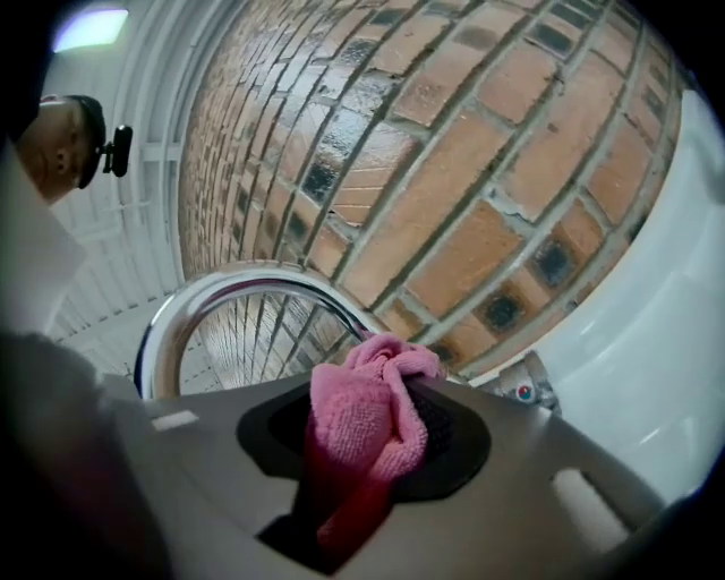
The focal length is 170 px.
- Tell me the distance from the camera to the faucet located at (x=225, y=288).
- The z-distance from the camera to the faucet located at (x=225, y=288) is 8.1 cm.
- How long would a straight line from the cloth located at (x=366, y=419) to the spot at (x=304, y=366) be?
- A straight line from the cloth located at (x=366, y=419) to the spot at (x=304, y=366) would be 33.8 cm long.
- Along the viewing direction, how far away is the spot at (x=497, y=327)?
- Along the camera's viewing axis, the spot at (x=497, y=327) is 13.9 cm out.
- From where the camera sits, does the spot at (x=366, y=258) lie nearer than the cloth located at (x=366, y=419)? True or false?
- false
